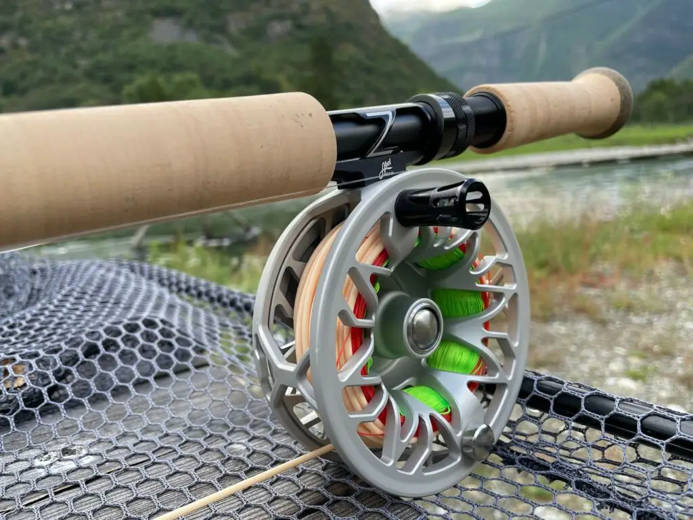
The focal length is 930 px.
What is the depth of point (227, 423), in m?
0.38
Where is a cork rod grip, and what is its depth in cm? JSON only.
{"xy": [560, 107], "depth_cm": 36.1}
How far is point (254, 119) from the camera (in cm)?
27.1
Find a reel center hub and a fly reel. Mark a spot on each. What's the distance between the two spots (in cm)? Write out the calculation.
Reel center hub: at (407, 326), depth ~ 30.6 cm
Fly reel: at (397, 329), depth ~ 30.8 cm
Gap across the image ~ 0.3 cm
Depth gap = 30.8 - 30.6 = 0.2 cm
Total distance = sqrt(gap across the image**2 + depth gap**2) = sqrt(0.3**2 + 0.2**2) = 0.4 cm
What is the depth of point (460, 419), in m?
0.32
